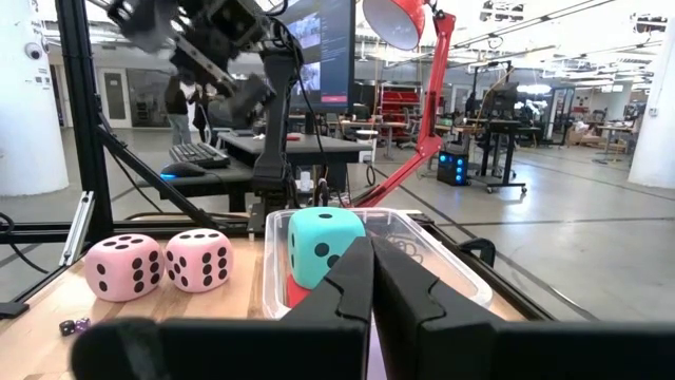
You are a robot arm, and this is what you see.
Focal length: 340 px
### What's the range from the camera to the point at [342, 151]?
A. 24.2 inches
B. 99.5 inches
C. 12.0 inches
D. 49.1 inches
D.

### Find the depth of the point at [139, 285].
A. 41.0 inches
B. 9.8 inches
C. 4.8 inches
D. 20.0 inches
D.

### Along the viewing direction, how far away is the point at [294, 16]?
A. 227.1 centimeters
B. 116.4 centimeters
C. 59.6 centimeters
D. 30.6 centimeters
B.

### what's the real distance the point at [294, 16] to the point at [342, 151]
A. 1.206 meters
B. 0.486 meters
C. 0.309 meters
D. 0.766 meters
B.

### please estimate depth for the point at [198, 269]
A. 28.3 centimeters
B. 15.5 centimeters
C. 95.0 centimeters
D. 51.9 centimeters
D.

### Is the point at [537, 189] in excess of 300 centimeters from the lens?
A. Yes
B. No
A.

